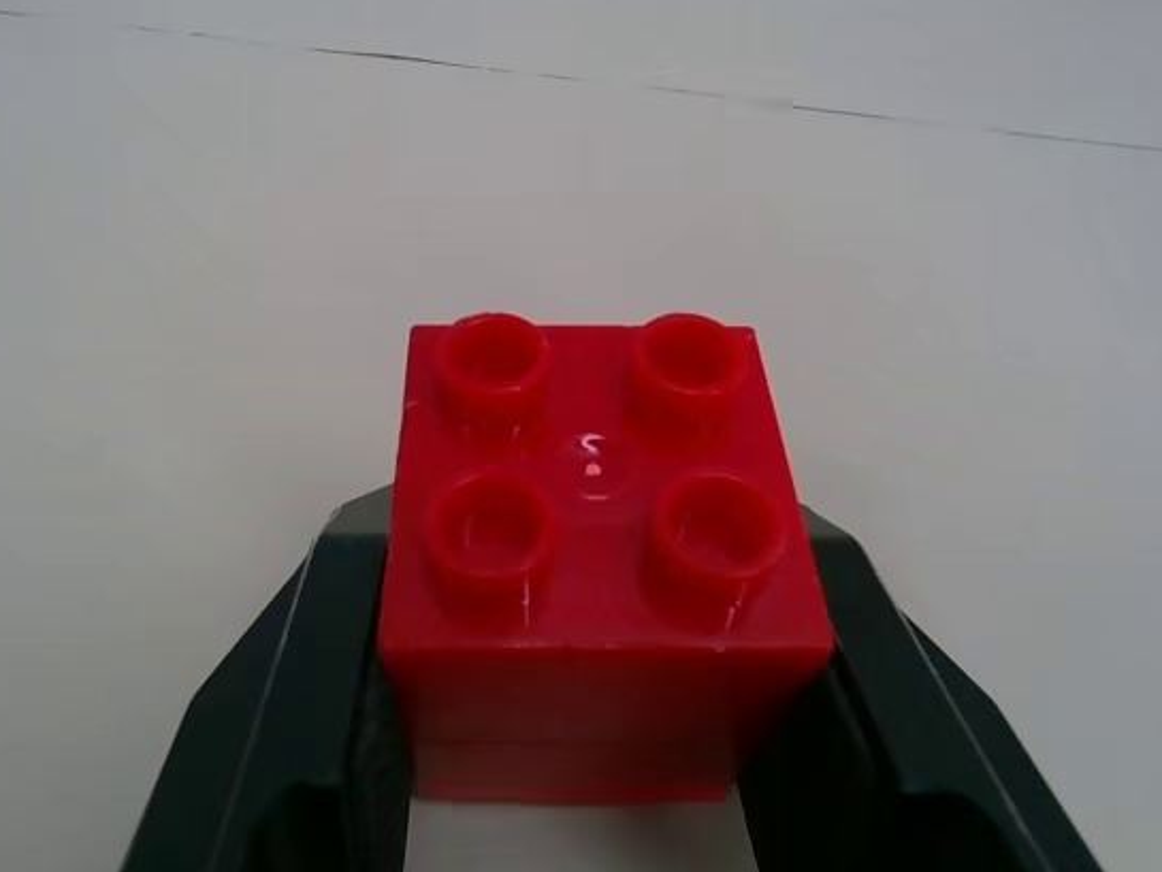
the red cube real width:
3.3 centimeters
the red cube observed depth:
6.1 centimeters
